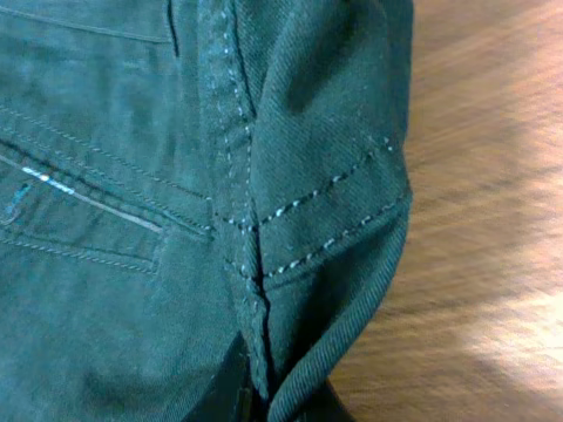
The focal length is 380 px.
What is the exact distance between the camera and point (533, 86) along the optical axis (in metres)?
0.103

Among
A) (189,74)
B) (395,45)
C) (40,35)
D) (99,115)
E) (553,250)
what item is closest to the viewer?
(553,250)

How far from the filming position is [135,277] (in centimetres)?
15.9

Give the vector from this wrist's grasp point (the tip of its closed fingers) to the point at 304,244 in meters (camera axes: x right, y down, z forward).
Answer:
(0.008, -0.025, 0.002)

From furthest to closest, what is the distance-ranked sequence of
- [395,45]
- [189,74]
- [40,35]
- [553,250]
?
[40,35] > [189,74] > [395,45] > [553,250]

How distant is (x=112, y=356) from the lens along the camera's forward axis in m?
0.153

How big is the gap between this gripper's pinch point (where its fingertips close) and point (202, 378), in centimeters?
5.1

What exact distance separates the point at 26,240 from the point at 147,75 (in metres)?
0.105

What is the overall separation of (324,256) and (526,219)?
0.052 m

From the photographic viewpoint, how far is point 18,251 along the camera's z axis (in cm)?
19.2

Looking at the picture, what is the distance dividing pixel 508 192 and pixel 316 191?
1.98 inches

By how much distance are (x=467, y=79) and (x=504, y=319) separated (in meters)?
0.069

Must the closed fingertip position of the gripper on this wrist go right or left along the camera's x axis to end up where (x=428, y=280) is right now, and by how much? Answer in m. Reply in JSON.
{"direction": "right", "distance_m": 0.043}

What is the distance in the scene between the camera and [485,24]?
0.115 metres

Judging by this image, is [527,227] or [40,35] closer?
[527,227]

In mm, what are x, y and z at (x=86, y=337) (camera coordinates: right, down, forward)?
(-85, 55, 163)

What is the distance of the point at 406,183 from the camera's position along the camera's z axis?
109 millimetres

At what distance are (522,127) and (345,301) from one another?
0.067 meters

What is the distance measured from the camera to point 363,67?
4.38 inches

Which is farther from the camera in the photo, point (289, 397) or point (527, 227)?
point (527, 227)

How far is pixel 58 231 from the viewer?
184mm

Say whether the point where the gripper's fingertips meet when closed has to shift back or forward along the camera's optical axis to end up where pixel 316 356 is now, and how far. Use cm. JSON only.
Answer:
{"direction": "back", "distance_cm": 1.8}

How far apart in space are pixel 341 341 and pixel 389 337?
24 mm

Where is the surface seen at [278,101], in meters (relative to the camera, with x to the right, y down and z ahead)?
(-0.001, -0.030, 0.106)

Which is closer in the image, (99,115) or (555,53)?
(555,53)

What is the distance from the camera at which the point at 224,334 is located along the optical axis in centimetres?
13.1

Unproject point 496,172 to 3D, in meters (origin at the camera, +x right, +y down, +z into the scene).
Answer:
(0.058, -0.010, 0.102)
